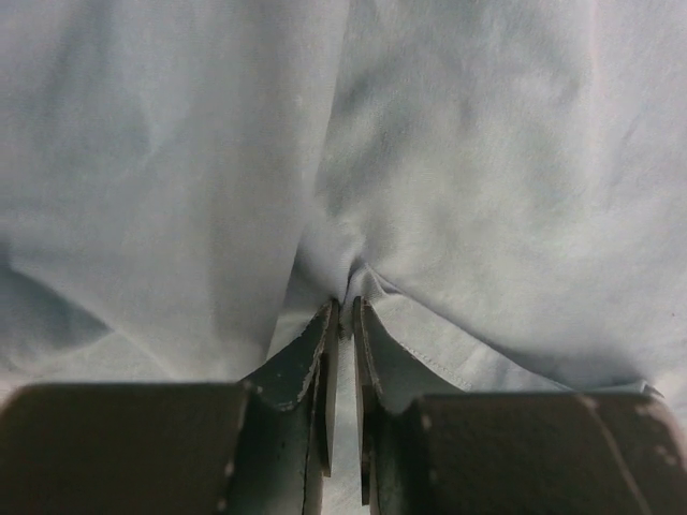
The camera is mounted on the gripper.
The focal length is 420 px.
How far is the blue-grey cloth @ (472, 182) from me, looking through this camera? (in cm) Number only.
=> 15.0
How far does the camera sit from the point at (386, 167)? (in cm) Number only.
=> 14.3
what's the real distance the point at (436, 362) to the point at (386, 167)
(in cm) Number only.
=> 8.0
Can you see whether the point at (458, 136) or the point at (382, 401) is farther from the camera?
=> point at (458, 136)
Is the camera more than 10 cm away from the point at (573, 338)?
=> yep
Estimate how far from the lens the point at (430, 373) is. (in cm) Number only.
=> 8.5
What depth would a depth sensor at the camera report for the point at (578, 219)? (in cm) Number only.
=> 16.4
